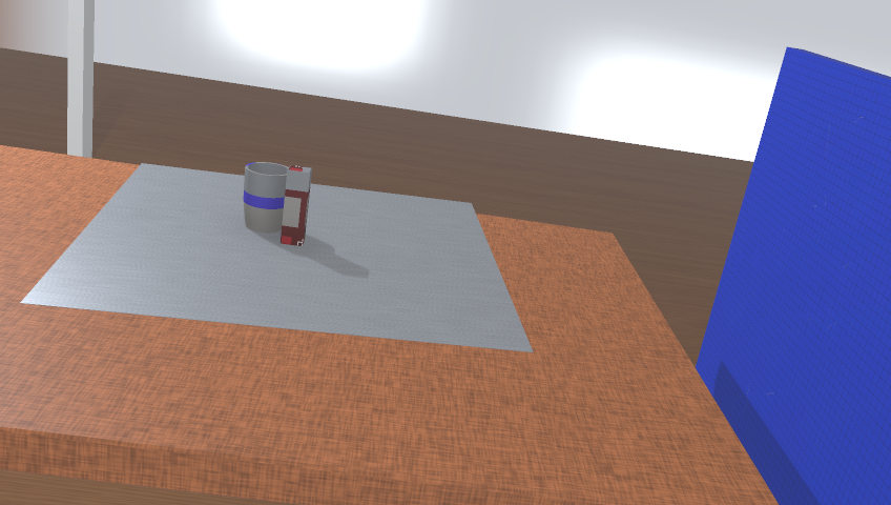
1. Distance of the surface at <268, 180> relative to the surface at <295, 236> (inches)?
2.4
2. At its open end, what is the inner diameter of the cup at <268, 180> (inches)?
1.6
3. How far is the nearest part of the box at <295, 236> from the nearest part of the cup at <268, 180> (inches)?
0.4
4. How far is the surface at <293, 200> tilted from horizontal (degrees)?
90
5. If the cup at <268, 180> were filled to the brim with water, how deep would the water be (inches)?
2.3
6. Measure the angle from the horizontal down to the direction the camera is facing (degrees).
20
